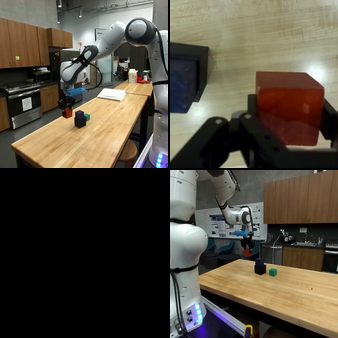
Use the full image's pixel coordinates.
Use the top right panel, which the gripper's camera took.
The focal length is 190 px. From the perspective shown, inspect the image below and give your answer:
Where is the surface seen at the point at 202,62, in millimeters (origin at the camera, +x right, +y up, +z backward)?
(-70, 29, -252)

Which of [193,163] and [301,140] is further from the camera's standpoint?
[301,140]

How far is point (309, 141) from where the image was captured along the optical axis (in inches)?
5.88

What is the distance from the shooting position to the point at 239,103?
0.33 metres

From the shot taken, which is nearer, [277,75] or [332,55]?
[277,75]

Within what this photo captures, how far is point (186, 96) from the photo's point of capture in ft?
0.64

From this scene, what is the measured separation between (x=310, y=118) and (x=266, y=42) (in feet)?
0.59

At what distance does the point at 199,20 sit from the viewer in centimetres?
27.9

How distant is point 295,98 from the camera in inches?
5.48

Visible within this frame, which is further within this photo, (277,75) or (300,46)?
(300,46)

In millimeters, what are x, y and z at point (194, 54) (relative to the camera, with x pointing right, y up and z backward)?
(-75, 38, -234)

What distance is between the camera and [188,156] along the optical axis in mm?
86

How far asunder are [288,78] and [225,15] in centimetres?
16.8

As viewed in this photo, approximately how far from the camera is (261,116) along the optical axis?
144 millimetres

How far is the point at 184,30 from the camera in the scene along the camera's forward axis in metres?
0.28

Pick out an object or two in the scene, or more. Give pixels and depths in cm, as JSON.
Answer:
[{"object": "red block", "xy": [290, 105], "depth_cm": 14.1}]

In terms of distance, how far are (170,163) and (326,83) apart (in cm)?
30.1

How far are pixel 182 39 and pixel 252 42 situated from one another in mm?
109
